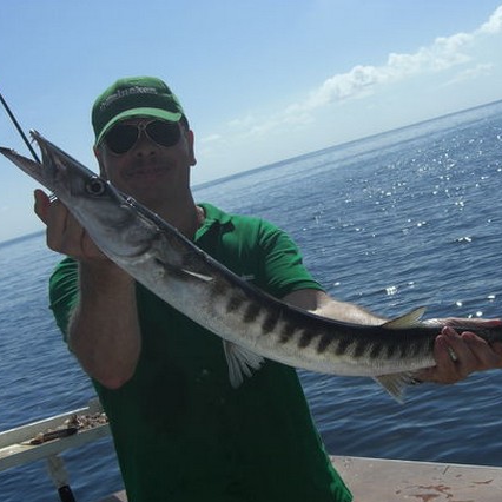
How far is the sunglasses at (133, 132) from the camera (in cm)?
150.0
